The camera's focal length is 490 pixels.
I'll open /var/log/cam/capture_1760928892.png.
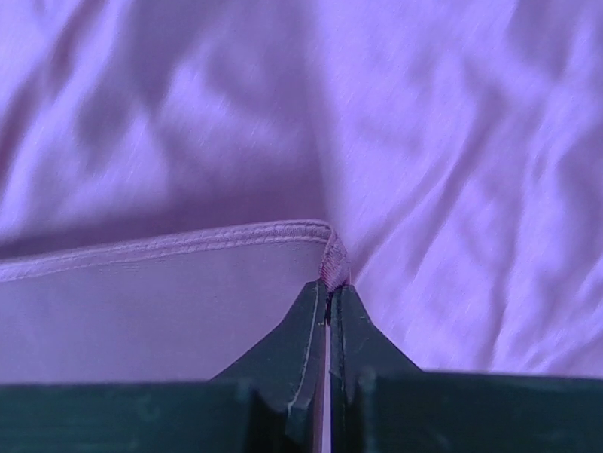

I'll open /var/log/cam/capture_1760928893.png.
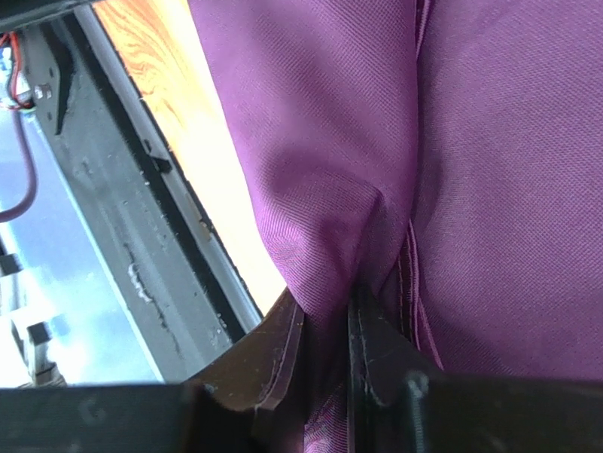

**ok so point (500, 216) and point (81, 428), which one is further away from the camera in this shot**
point (500, 216)

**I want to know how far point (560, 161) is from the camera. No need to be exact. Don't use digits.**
nine centimetres

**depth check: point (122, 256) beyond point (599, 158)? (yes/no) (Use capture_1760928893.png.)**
yes

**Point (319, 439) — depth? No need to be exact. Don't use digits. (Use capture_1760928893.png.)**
twelve centimetres

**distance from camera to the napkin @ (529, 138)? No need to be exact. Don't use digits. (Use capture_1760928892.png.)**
nineteen centimetres

